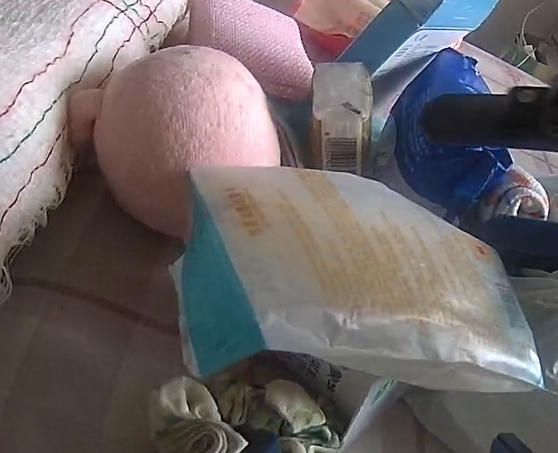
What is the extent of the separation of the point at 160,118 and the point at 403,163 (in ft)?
0.375

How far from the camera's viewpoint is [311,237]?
15.3 cm

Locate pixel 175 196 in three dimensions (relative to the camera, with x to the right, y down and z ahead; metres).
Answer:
(-0.040, -0.012, 0.217)

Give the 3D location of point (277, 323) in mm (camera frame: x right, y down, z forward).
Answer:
(-1, 24, 138)

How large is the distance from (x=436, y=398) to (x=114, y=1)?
0.864 ft

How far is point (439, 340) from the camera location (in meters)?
0.141

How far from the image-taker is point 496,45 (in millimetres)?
1913

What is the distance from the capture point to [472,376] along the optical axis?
0.465 feet

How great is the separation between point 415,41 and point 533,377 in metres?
0.188

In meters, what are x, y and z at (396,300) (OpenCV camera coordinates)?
(0.030, 0.019, 0.145)

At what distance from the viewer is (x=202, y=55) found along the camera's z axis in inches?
9.28

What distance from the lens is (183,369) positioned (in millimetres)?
219

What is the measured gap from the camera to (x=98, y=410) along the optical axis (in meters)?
0.195

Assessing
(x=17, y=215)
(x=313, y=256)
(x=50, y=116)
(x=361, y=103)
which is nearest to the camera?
(x=313, y=256)

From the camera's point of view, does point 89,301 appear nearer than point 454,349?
No

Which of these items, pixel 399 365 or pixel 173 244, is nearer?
pixel 399 365

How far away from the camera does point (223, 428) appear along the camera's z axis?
0.174 meters

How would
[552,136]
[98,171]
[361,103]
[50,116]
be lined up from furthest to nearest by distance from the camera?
[98,171], [361,103], [50,116], [552,136]

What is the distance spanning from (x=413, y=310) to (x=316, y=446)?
75mm

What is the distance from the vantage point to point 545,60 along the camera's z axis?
1686 mm

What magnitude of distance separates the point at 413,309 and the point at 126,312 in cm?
13.1

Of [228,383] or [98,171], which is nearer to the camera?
[228,383]

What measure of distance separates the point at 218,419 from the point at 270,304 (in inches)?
2.62
